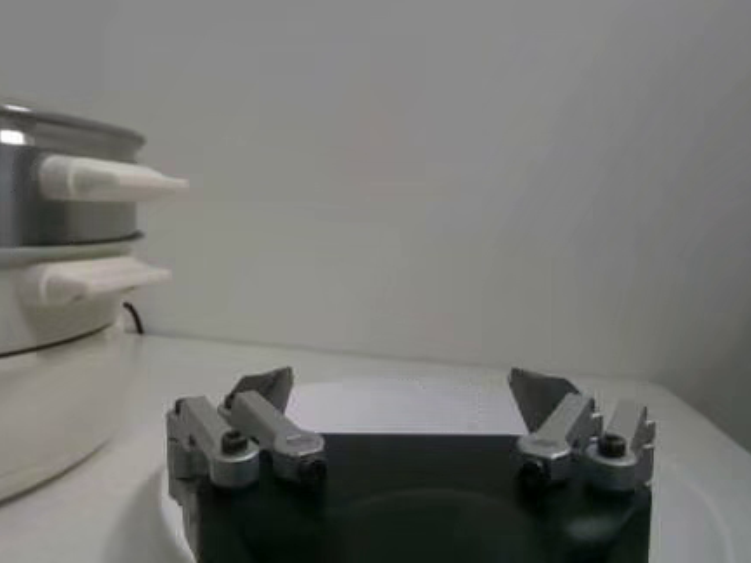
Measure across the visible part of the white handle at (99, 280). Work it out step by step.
Real size: about 8.9 cm
Edge pixels: (21, 287), (171, 274)
Size in pixels = sqrt((171 - 21)^2 + (287 - 274)^2) = 151 px
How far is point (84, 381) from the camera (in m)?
0.353
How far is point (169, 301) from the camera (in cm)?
70.7
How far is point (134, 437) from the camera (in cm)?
42.6
